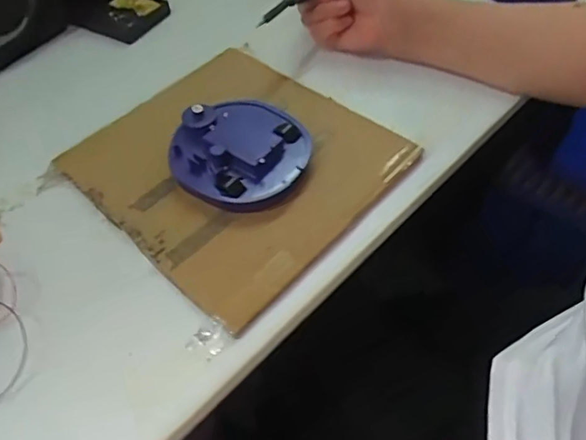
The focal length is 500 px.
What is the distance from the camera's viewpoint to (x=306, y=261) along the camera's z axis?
1.142 ft

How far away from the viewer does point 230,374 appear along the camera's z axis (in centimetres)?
30.7

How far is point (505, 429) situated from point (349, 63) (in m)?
0.334

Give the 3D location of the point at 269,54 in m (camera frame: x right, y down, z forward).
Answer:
(-0.025, -0.177, 0.532)

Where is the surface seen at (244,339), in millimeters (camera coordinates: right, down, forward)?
(-31, 77, 317)

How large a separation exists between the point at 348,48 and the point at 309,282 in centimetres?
26.4

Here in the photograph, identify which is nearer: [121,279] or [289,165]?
[121,279]

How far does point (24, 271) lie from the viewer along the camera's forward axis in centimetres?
34.5

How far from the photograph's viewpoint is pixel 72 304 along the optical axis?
33.2 centimetres

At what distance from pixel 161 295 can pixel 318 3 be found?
0.314m

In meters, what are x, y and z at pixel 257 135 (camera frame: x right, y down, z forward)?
(-0.029, -0.067, 0.395)

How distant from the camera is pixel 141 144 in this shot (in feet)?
1.572

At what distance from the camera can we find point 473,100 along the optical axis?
0.434 m

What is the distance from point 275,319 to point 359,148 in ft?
0.545

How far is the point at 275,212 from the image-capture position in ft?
1.217

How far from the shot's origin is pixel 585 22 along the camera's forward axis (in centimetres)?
42.6

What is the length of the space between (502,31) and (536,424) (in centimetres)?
32.0

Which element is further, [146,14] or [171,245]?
[146,14]

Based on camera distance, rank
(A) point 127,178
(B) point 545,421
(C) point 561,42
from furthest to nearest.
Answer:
(A) point 127,178
(C) point 561,42
(B) point 545,421

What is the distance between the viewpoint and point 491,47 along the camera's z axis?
0.454 m

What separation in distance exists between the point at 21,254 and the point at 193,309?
0.141m

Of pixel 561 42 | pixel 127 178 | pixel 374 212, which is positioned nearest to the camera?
pixel 374 212

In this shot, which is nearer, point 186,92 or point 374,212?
point 374,212
